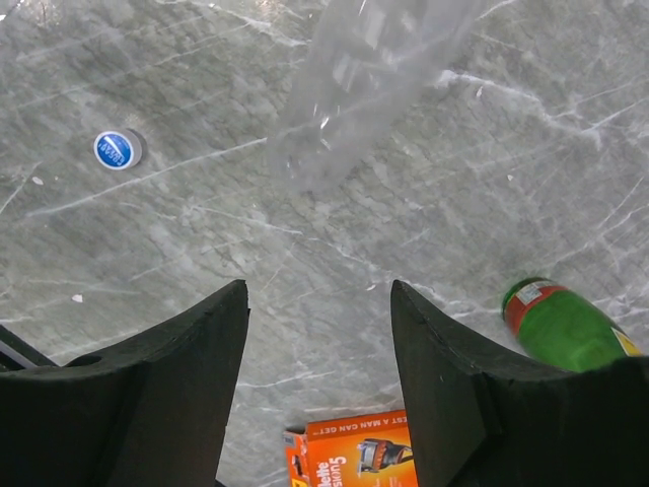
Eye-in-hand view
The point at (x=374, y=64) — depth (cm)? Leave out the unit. 30.0
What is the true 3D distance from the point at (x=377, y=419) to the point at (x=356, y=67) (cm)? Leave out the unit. 33.9
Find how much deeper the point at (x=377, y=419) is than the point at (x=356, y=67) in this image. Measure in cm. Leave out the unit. 11.6
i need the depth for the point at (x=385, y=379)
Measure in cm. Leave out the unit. 40.6
